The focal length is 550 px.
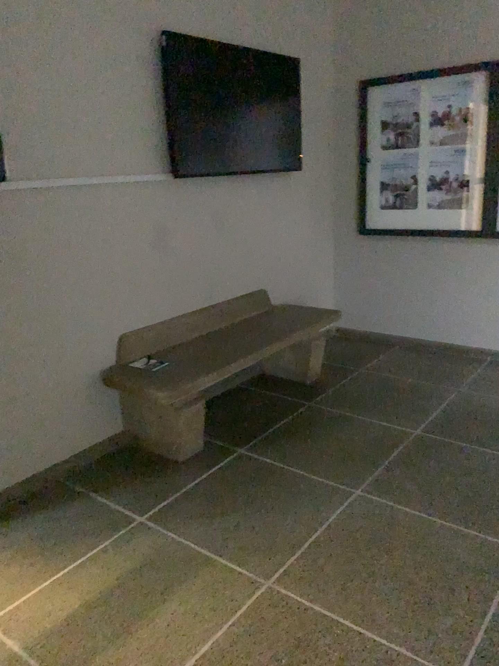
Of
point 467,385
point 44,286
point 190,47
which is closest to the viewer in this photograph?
point 44,286

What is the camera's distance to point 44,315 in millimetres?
2592

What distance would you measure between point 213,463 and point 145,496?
415mm

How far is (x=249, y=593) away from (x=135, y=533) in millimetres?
597

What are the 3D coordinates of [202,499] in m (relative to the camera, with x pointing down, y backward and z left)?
(0.79, -2.51, 0.21)

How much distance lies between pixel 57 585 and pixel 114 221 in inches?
67.0

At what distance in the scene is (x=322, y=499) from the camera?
2465 millimetres

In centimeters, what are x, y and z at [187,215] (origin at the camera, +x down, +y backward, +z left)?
(-65, -326, 36)

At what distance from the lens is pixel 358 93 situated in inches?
165

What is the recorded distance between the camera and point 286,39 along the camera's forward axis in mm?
3789

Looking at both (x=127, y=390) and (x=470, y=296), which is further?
(x=470, y=296)

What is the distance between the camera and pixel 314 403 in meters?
3.45

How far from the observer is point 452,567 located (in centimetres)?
201

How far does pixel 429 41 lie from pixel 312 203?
4.37 ft

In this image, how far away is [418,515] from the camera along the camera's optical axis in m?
2.32

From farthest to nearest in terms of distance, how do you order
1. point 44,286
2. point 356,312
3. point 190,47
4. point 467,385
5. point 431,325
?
1. point 356,312
2. point 431,325
3. point 467,385
4. point 190,47
5. point 44,286

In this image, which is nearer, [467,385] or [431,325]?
[467,385]

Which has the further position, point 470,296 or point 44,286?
point 470,296

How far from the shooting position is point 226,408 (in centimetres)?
342

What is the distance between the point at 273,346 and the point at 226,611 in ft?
5.36

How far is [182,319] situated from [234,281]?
553 millimetres

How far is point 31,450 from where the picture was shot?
103 inches

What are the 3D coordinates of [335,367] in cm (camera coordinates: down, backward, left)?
(30, -400, -63)
